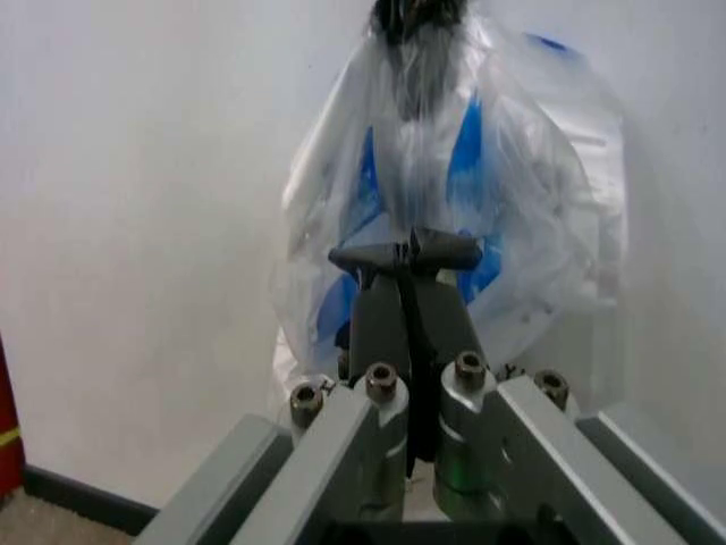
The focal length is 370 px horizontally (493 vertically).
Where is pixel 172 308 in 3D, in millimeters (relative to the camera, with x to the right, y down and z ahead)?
(-270, 36, 532)

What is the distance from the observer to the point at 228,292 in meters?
0.50

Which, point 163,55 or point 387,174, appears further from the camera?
point 163,55

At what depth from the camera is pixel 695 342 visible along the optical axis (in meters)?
0.34

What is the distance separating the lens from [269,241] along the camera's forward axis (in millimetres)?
462

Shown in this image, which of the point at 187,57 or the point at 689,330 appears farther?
the point at 187,57

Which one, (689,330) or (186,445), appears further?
(186,445)

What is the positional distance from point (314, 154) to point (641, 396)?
14.29 inches

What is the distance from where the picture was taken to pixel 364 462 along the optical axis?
0.08 m

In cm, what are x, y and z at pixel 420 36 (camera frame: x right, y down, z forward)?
(5.5, -16.2, 33.2)

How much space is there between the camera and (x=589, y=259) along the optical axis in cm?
28.9

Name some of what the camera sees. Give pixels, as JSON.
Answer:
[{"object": "garbage bag", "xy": [533, 217]}]

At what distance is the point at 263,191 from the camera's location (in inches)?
17.90

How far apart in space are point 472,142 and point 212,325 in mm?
390

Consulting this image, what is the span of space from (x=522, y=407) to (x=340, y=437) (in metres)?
0.04

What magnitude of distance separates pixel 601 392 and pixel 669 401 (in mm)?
113

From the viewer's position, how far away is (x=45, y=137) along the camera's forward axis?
1.831 ft

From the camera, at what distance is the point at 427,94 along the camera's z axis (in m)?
0.34
